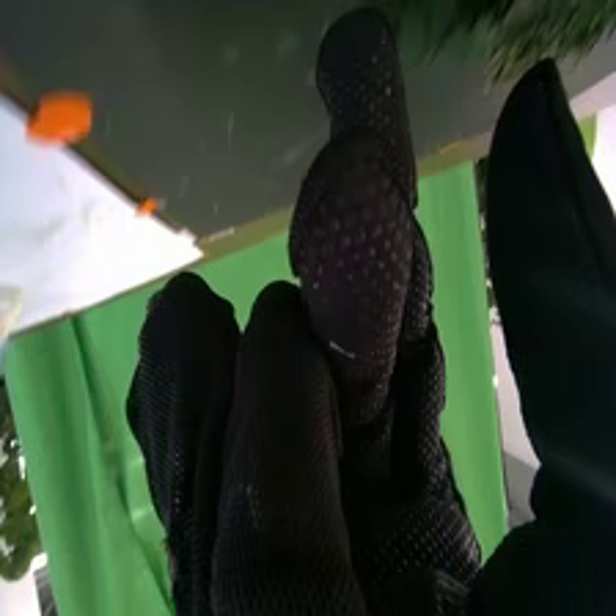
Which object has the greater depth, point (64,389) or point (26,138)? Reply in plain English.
Point (64,389) is farther.
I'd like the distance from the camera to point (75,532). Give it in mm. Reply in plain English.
The depth is 1173mm.
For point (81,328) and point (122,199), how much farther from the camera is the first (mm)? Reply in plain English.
About 1034mm further away.
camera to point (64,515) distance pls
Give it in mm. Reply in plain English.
1162mm from the camera.
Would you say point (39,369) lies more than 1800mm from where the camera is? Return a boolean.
False
